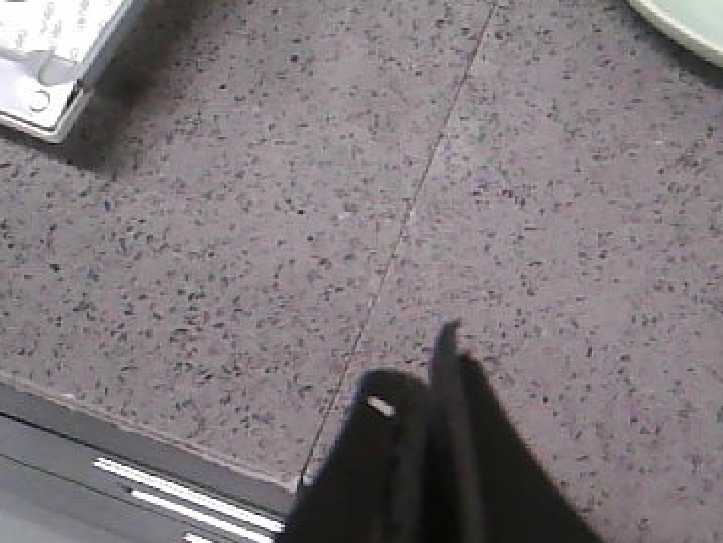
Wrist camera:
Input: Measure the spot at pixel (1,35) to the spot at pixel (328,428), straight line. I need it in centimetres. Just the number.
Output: 16.6
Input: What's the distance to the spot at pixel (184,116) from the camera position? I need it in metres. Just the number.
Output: 0.349
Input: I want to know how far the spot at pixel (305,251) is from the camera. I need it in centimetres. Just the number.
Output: 32.6
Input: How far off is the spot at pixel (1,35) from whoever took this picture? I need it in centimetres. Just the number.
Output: 32.6
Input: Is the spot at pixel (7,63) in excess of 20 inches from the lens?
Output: nope
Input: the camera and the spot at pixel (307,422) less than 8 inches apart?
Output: nope
